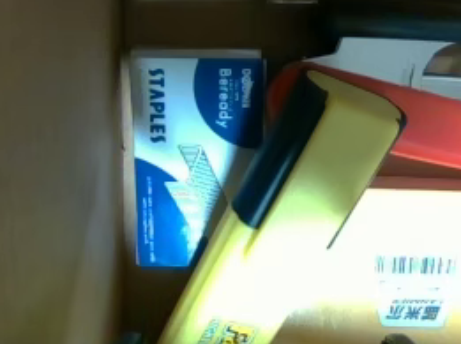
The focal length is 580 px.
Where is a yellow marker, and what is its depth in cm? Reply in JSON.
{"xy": [315, 166], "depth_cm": 11.0}
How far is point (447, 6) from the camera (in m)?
0.126
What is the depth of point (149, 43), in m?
0.133
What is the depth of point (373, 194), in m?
0.137
